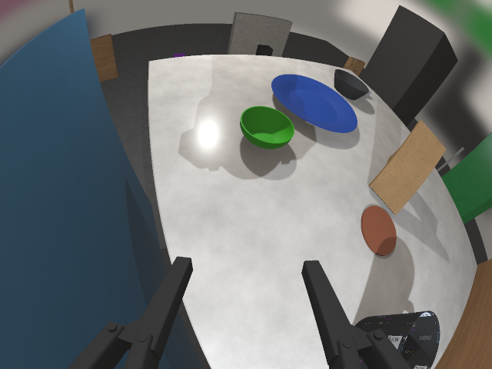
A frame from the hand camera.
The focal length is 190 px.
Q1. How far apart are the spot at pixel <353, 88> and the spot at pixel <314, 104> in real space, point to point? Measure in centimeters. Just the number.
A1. 16

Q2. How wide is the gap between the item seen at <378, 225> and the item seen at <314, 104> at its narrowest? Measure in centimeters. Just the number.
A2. 15

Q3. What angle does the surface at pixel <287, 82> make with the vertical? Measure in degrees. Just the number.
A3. 66

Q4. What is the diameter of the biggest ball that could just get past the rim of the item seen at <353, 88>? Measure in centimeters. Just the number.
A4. 11

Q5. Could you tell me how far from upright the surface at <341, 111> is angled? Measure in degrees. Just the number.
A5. 68

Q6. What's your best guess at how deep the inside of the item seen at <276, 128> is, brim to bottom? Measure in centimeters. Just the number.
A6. 3

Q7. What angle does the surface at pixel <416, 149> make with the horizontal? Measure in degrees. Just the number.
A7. 51

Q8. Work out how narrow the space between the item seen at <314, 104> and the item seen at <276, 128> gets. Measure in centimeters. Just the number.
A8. 4

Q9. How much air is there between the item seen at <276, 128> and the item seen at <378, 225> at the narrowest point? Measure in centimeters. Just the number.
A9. 17

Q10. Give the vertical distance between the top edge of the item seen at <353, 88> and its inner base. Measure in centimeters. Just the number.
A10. 5

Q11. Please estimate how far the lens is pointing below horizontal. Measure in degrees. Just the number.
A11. 57

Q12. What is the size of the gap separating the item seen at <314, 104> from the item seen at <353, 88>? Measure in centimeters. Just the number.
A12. 5

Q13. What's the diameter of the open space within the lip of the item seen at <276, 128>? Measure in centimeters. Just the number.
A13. 8

